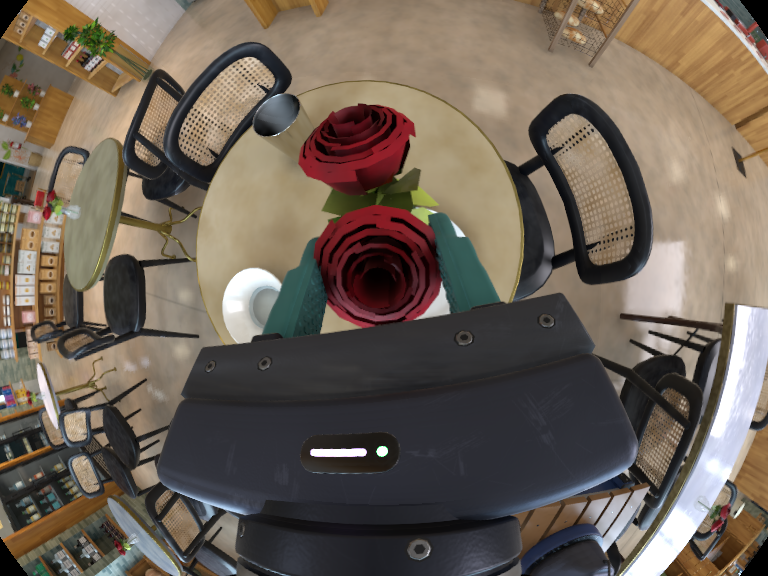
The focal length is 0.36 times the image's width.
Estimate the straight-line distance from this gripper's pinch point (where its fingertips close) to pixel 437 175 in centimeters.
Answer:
35.8

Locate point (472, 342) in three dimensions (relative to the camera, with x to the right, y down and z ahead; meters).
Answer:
(0.020, 0.012, 0.058)

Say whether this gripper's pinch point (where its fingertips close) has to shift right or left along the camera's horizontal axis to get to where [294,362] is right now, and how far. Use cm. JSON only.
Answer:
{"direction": "left", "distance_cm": 2.0}

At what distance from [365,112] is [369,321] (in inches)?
4.30

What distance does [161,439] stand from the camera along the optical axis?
1456 mm

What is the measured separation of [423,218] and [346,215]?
75 millimetres

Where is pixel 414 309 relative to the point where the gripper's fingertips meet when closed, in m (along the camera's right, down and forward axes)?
(0.017, 0.037, -0.020)

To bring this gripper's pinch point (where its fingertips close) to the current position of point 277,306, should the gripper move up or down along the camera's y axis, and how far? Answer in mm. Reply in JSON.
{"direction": "down", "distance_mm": 34}

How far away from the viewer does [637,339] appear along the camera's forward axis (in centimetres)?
104.2

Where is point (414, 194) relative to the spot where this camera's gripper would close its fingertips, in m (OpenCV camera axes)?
(0.024, -0.038, 0.033)

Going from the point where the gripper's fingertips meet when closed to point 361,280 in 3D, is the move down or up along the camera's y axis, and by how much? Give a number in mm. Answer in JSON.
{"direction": "down", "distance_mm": 23}

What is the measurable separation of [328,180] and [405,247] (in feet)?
0.177

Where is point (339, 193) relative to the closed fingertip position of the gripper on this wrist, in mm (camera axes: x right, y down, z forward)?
(-25, -32, 13)

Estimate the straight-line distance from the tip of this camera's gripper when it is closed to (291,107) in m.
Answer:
0.389

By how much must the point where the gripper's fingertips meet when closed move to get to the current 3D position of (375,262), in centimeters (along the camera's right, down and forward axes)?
(-0.1, 1.5, -2.8)

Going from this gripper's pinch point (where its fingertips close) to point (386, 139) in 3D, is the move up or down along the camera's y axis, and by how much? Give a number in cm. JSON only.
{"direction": "up", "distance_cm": 4.2}

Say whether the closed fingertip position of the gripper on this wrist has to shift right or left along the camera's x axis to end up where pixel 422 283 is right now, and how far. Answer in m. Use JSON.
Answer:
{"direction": "right", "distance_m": 0.020}

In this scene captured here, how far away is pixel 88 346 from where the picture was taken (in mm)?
622

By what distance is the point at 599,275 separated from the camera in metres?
0.481

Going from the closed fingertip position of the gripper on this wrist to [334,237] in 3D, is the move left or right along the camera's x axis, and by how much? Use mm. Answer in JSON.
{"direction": "left", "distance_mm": 19}
